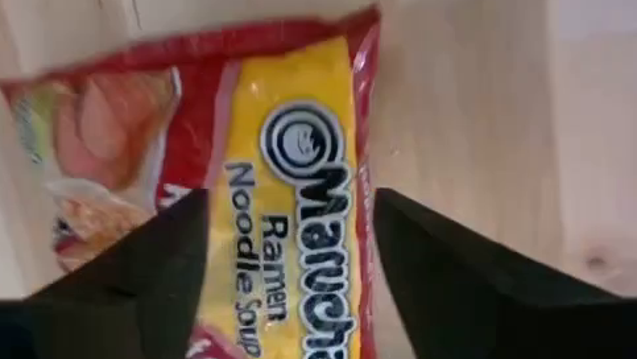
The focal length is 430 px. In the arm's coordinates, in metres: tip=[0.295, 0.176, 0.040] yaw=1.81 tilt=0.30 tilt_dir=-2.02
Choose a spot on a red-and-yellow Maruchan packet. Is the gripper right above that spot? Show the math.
Red-and-yellow Maruchan packet: at (239, 155)
Where the gripper would land: (309, 196)
Gap right in the picture ≈ -0.020 m
Gap up in the picture ≈ 0.012 m
Picture right, in the arm's axes = (cos(yaw), sin(yaw)) = (cos(1.81), sin(1.81)) = (-0.237, 0.972)
Picture up, in the arm's axes = (-sin(yaw), cos(yaw)) = (-0.972, -0.237)
Move = gap right · picture right + gap up · picture up = -0.020 · (-0.237, 0.972) + 0.012 · (-0.972, -0.237) = (-0.007, -0.022) m
New position = tip + move = (0.295, 0.176) + (-0.007, -0.022) = (0.288, 0.154) m
Length of the move = √((-0.007)² + (-0.022)²) = 0.023 m
Lined up (within 0.02 m)? 0.023 ≥ 0.02, so no
